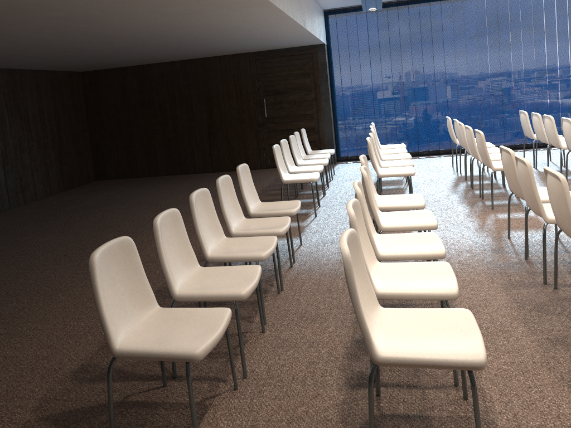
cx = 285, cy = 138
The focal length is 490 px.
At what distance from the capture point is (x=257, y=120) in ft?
33.5

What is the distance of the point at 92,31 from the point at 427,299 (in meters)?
4.77

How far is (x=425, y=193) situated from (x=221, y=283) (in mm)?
4406

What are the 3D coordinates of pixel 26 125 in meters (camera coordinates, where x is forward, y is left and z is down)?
(9.05, 4.79, -0.24)

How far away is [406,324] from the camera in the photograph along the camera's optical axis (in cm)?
219

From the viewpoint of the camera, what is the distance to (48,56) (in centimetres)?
748

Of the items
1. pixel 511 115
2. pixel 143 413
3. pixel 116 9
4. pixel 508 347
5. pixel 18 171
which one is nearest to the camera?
pixel 143 413

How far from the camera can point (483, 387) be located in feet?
7.91

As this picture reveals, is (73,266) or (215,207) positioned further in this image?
(215,207)

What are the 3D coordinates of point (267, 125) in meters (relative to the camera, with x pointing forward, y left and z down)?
(10.22, 0.37, -0.28)

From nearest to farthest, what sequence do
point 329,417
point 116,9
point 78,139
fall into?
point 329,417 → point 116,9 → point 78,139

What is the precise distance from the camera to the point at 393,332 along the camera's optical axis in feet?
6.99

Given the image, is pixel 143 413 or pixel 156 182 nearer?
pixel 143 413

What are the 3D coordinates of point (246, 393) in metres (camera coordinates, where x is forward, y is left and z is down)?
(2.55, 0.21, 1.33)

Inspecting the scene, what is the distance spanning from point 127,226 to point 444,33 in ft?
22.5

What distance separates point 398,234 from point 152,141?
26.9 ft

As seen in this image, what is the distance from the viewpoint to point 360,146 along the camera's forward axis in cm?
1011

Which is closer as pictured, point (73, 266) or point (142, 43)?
point (73, 266)

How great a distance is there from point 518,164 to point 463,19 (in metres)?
6.54

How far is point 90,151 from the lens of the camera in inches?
431

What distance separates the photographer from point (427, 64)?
31.8 ft

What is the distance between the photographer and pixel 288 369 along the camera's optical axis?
8.98ft

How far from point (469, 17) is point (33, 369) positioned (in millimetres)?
9051
